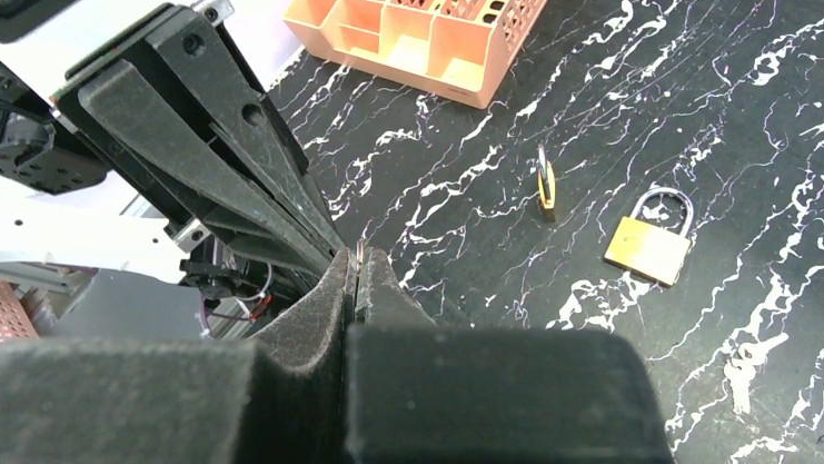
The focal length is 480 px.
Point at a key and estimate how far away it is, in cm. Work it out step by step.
Pixel: (737, 369)
Endpoints: (739, 361), (739, 413)
Span in the image = 413 - 361 = 52 px
Real span: about 4.5 cm
Depth = focal length * real span / span in the image = 480 * 4.5 / 52 = 41.5 cm
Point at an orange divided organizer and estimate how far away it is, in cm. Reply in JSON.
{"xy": [433, 43], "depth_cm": 62.4}
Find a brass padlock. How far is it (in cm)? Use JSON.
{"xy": [649, 249], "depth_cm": 48.5}
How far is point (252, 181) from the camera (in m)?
0.190
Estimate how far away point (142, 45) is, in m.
0.173
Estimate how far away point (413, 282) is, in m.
0.582
